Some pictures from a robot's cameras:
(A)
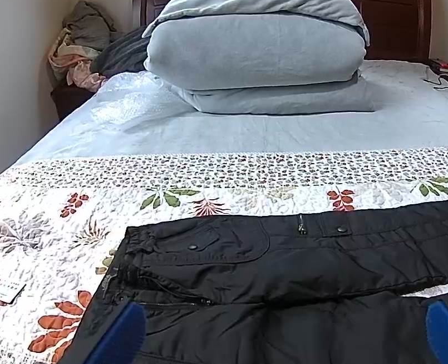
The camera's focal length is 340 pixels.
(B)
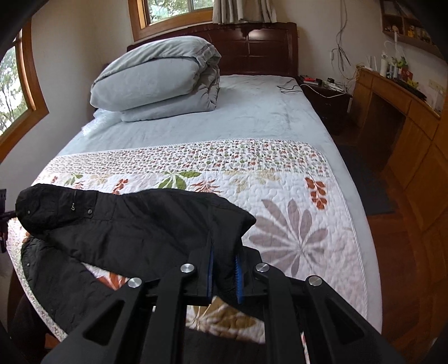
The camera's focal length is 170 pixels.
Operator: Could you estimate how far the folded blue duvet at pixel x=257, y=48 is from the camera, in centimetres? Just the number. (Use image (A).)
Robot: 103.0
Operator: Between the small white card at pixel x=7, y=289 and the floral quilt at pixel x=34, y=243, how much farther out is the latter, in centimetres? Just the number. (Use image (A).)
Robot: 12.3
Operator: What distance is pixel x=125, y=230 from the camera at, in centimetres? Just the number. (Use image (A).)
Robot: 65.7
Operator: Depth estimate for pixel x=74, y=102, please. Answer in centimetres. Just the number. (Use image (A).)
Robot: 196.2
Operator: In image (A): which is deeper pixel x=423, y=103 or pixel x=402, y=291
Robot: pixel x=423, y=103
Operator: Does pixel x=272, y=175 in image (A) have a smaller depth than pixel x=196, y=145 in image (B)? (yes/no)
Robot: no
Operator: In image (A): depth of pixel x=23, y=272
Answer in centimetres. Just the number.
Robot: 54.8
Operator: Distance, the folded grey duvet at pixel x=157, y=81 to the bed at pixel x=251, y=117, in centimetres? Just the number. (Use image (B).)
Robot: 51.9
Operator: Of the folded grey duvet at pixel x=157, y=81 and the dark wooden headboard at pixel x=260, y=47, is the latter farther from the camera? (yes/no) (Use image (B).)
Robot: yes
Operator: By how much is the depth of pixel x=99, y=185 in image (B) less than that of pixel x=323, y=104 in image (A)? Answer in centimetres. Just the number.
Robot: 54.8
